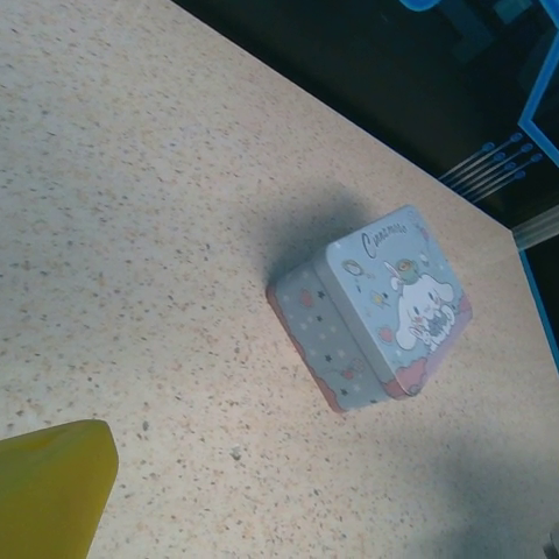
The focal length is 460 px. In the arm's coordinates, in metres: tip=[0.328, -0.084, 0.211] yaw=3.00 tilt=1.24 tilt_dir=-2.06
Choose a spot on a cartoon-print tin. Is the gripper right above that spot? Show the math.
Cartoon-print tin: pixel (373, 313)
Where the gripper would land: (40, 528)
Error right in the image ≈ 0.153 m
Error up in the image ≈ 0.149 m
Image right, in the arm's axes = (cos(yaw), sin(yaw)) = (cos(3.00), sin(3.00)) = (-0.990, 0.141)
Image up, in the arm's axes = (-sin(yaw), cos(yaw)) = (-0.141, -0.990)
Move = error right × image right + error up × image up = 0.153 × (-0.990, 0.141) + 0.149 × (-0.141, -0.990) = (-0.172, -0.126) m
Goal = tip + move = (0.328, -0.084) + (-0.172, -0.126) = (0.156, -0.210) m
Distance to move = √((-0.172)² + (-0.126)²) = 0.213 m
Lined up (within 0.02 m)? 0.213 ≥ 0.02, so no
